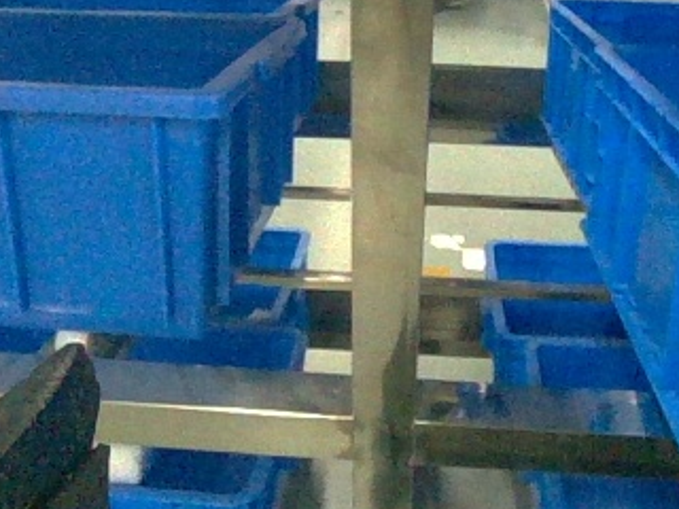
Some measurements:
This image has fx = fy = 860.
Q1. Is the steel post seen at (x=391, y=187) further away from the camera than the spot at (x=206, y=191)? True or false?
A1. False.

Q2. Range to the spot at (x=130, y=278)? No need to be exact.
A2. 56 centimeters from the camera.

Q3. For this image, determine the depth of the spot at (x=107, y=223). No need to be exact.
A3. Roughly 54 centimeters from the viewpoint.

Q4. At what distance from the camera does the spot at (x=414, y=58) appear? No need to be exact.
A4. 39 centimeters or so.

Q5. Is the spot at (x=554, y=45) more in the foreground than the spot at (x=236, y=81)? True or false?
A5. False.

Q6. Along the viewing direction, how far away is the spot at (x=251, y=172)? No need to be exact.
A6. Around 66 centimeters.

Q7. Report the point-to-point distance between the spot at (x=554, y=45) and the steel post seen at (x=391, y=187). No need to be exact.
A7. Around 68 centimeters.

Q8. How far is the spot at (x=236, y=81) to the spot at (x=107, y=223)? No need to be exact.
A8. About 12 centimeters apart.

